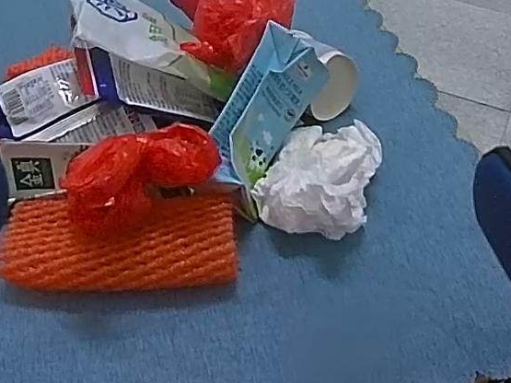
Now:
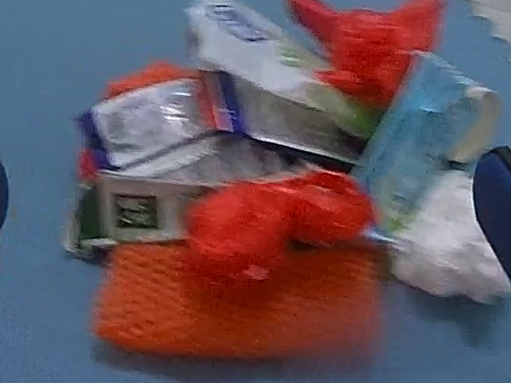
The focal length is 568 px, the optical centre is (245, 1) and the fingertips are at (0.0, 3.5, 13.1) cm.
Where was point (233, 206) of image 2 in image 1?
[98, 158]
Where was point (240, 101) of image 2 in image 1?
[114, 73]
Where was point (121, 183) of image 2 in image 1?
[17, 149]
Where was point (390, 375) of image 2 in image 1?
[254, 304]
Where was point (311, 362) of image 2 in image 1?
[181, 293]
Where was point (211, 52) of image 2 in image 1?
[85, 32]
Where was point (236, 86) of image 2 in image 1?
[111, 60]
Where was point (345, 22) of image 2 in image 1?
[205, 0]
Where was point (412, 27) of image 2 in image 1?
[269, 1]
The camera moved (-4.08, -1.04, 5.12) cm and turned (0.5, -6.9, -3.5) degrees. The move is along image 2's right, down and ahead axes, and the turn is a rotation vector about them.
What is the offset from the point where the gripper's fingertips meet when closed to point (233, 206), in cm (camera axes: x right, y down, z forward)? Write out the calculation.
In image 1: (98, 158)
Lens distortion: too large to triangulate
Estimated depth ≈ 22.6 cm
Right of the camera ≈ -0.5 cm
Down from the camera ≈ 8.6 cm
From the fingertips = (right, down, depth) − fingertips = (-0.5, 8.6, 22.6) − (0.0, 3.5, 13.1) = (-0.5, 5.1, 9.5) cm
Between the fingers? no
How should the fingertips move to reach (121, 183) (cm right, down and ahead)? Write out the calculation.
In image 1: (17, 149)
Lens distortion: significant, but it mostly cancels in the depth
Corrected for the turn = (17, 149) rotated by (-0.5, 6.9, 3.5) degrees = (84, 137)
Parallax in y = 137 − 183 = -46 px
Pixels from centre = 137 − 1 = 136 px
Depth = (focal length × move down − pixels from centre × move ahead) / parallax = (568 × (-1.04) − 136 × 5.12) / (-46) = (-590.72 − 696.32) / (-46) = -1287.04 / (-46) = 28.0 cm
Right of the camera ≈ -6.5 cm
Down from the camera ≈ 9.5 cm
From the fingertips = (right, down, depth) − fingertips = (-6.5, 9.5, 28.0) − (0.0, 3.5, 13.1) = (-6.5, 6.0, 14.9) cm
Between the fingers? no
